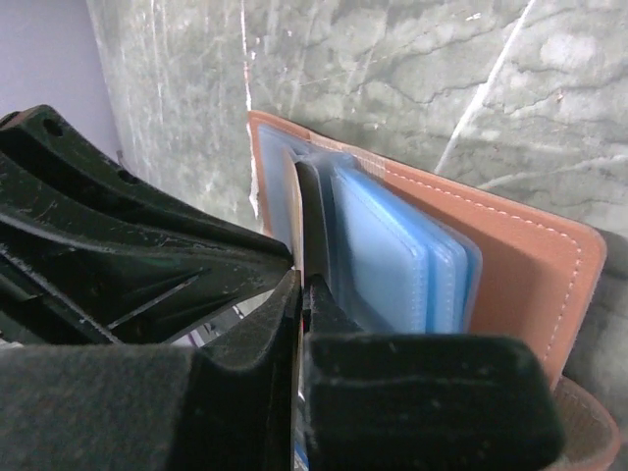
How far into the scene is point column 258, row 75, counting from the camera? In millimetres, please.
approx. 186 mm
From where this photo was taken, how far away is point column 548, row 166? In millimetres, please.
approx. 87 mm
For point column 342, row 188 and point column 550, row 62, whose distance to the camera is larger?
point column 342, row 188
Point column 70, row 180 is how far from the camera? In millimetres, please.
approx. 151 mm
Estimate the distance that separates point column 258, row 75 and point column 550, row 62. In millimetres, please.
approx. 138 mm
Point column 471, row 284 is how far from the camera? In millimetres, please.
approx. 92 mm
